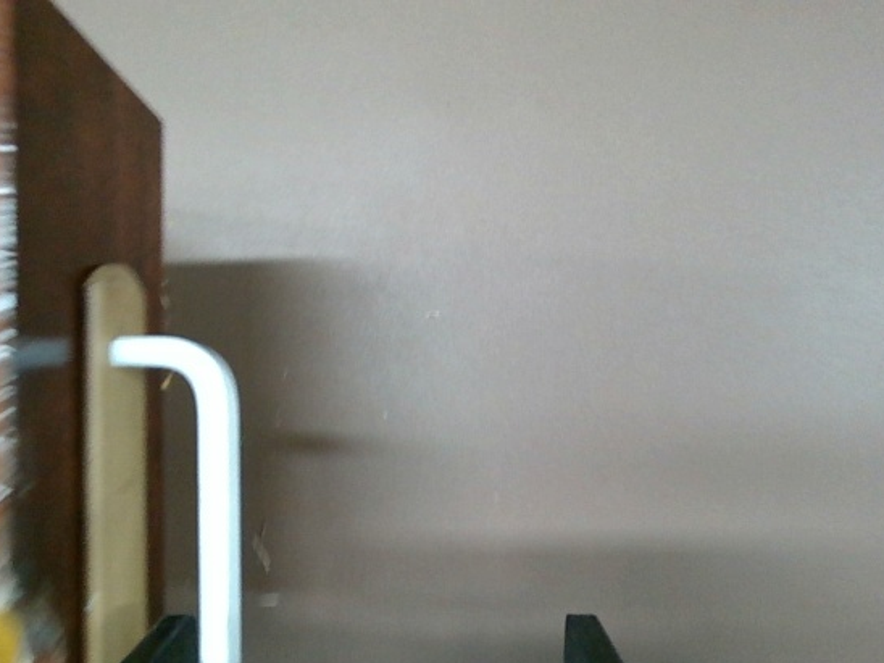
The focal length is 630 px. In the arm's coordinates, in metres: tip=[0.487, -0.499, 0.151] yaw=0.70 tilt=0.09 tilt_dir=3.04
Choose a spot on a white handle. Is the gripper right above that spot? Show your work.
White handle: pixel (207, 371)
Spot straight below the gripper: (420, 508)
Gap right in the picture ≈ -0.046 m
Gap up in the picture ≈ 0.069 m
Picture right, in the arm's axes = (cos(yaw), sin(yaw)) = (cos(0.70), sin(0.70)) = (0.765, 0.644)
Picture up, in the arm's axes = (-sin(yaw), cos(yaw)) = (-0.644, 0.765)
Move = gap right × picture right + gap up × picture up = -0.046 × (0.765, 0.644) + 0.069 × (-0.644, 0.765) = (-0.080, 0.023) m
Goal = tip + move = (0.487, -0.499) + (-0.080, 0.023) = (0.407, -0.476) m
Length of the move = √((-0.080)² + 0.023²) = 0.083 m
Lined up (within 0.02 m)? 0.083 ≥ 0.02, so no
